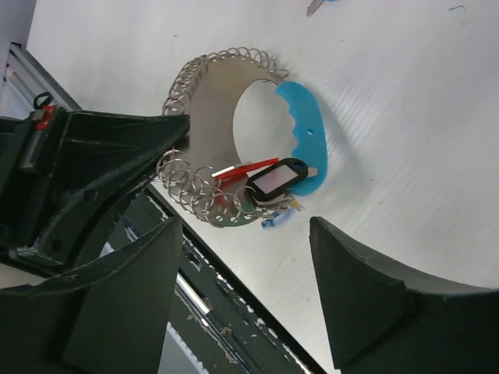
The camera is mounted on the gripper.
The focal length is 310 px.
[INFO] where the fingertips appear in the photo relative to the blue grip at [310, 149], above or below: below
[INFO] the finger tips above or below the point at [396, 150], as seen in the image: below
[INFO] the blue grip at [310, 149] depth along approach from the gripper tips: 8.6 centimeters
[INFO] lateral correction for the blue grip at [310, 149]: right
